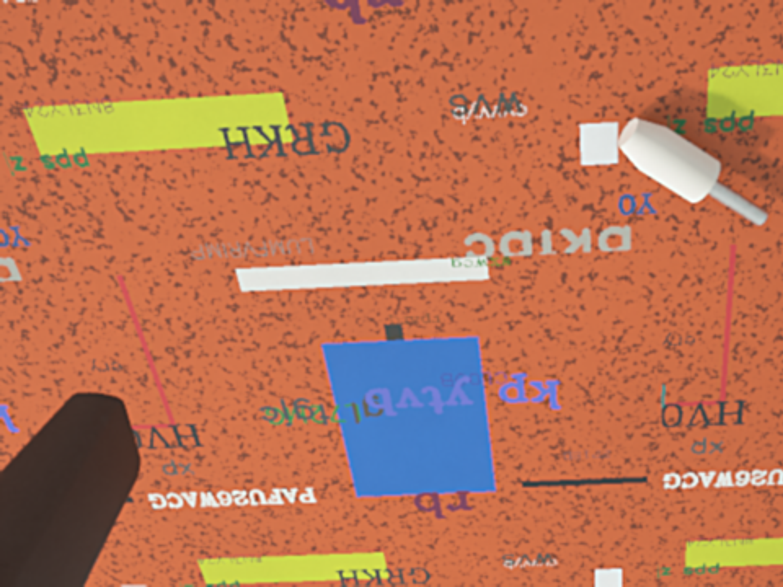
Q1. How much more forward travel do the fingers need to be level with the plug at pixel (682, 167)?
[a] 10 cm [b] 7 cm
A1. a

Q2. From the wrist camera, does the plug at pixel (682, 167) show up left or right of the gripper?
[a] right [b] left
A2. a

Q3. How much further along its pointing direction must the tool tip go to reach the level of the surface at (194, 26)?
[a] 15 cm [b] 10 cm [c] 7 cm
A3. b

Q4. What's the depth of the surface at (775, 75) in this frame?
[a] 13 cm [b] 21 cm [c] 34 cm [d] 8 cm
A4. b

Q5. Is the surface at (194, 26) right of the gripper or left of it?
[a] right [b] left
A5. b

